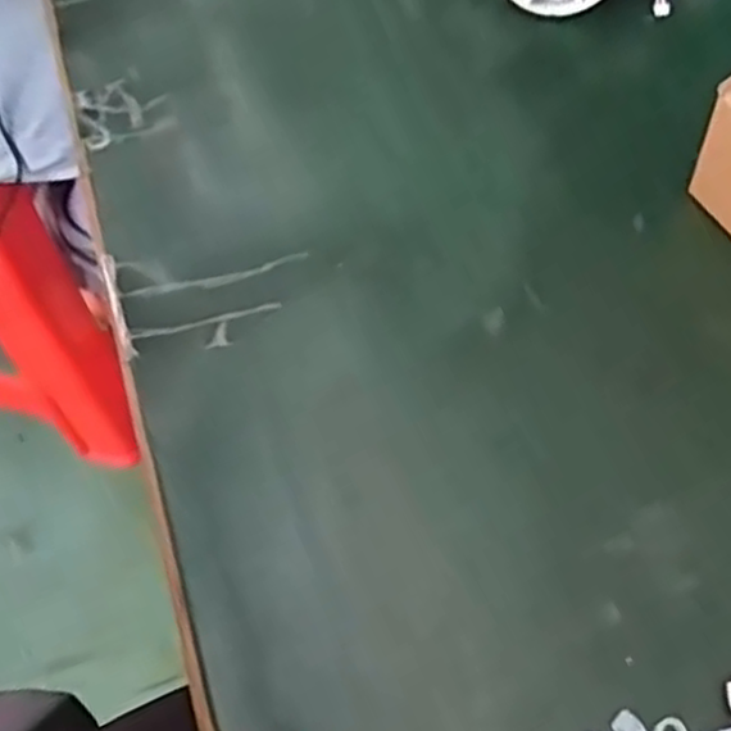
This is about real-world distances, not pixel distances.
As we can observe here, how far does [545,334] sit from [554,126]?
157 millimetres

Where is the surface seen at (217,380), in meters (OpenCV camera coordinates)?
(-0.051, 0.005, 0.319)

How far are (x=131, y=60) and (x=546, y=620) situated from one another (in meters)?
0.29

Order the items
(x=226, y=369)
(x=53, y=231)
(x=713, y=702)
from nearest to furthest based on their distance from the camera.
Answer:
(x=713, y=702) < (x=226, y=369) < (x=53, y=231)

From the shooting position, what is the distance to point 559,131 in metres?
0.44

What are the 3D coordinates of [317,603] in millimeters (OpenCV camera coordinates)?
(-14, 74, 280)

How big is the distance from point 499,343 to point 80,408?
0.87 m

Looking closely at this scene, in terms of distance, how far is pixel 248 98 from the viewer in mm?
402

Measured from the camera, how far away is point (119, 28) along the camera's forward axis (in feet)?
1.36

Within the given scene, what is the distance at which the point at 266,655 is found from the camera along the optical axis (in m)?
0.27

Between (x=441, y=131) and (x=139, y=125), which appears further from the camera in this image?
(x=441, y=131)

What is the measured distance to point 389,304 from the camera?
335 mm

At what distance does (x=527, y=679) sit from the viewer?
10.50 inches

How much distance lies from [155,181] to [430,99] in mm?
133

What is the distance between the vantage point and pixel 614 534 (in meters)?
0.29

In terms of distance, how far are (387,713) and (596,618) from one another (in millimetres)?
70

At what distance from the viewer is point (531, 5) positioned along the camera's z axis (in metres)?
0.41

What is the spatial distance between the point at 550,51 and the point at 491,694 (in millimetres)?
300

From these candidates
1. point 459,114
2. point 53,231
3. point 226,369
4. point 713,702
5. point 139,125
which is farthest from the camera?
point 53,231

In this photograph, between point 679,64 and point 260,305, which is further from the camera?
point 679,64

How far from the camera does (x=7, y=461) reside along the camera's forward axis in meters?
1.15

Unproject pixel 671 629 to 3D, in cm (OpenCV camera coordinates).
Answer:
(9.4, 8.1, 26.9)
